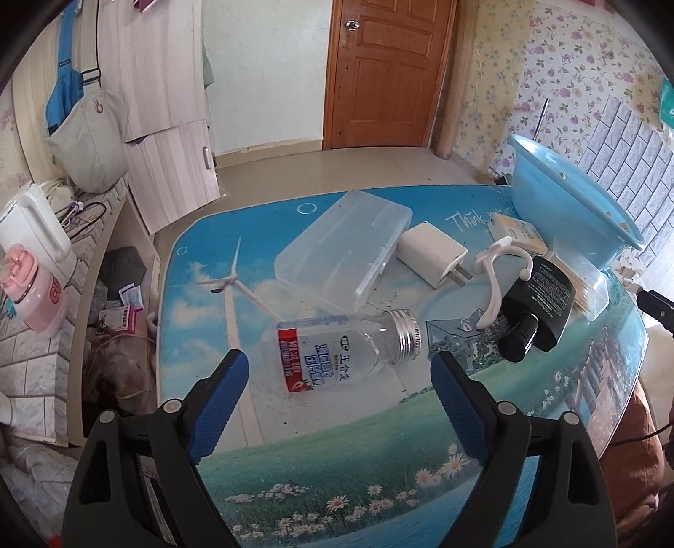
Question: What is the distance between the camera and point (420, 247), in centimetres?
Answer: 18.4 centimetres, roughly.

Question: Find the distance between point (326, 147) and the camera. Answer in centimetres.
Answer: It's roughly 156.6 centimetres from the lens.

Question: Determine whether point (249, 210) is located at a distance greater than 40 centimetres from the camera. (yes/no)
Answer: no

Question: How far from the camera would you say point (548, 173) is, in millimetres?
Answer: The camera is 180 millimetres from point (548, 173).

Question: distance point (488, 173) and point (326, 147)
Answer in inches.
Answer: Estimated: 44.2 inches.

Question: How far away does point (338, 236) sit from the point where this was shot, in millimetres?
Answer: Maybe 174 millimetres.

